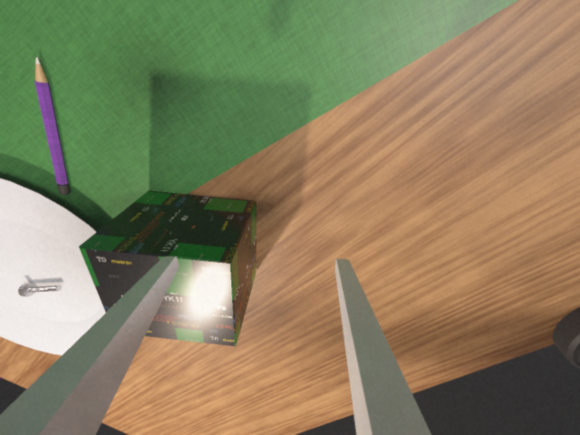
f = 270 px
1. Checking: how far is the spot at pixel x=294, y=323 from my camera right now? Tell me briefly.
307 millimeters from the camera.
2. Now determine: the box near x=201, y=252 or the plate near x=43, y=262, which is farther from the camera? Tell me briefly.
The plate is the farther one.
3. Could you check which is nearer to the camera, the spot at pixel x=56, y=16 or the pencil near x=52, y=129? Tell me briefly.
Going with the spot at pixel x=56, y=16.
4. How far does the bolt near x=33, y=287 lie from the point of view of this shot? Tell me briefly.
I'd estimate 291 millimeters.
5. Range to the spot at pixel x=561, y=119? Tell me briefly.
Around 183 millimeters.
